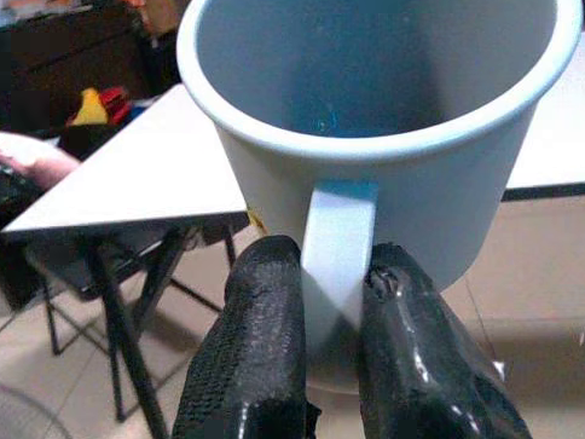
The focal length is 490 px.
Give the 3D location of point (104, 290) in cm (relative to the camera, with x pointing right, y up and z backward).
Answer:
(-24.8, -9.5, -64.2)

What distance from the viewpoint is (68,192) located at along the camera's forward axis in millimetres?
624

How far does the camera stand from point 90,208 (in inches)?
22.29

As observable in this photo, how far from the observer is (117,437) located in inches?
40.18

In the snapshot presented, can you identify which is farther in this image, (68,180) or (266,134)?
(68,180)

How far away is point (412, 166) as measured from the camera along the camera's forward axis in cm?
8.0

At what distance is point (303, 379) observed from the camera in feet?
0.20

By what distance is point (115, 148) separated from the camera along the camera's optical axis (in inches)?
29.99

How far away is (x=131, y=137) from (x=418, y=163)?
782mm

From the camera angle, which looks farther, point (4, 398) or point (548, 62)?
point (4, 398)

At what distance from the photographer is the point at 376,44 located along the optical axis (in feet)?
0.47

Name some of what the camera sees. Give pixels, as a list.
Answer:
- folding chair (59, 263)

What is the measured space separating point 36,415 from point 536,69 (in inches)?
32.40

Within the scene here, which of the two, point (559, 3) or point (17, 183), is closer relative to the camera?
point (559, 3)

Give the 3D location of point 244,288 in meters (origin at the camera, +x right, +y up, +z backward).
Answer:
(-0.007, -0.011, -0.075)

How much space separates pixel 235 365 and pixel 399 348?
0.02m

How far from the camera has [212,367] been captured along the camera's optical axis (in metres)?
0.06

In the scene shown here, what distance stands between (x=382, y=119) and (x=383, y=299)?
0.342 ft
